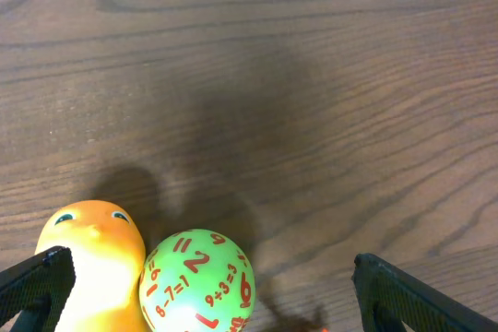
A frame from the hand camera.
Q: Sorting by position in the frame with the lowest in the image listed first, which of the yellow duck or the green numbered ball comes first?
A: the green numbered ball
Q: Asked to hand over the left-hand one of the two as seen in the picture, which would you give, the green numbered ball or the yellow duck?
A: the yellow duck
Q: Suppose something hits the green numbered ball on the side opposite the yellow duck. Does the green numbered ball move left or right in the image?
A: left
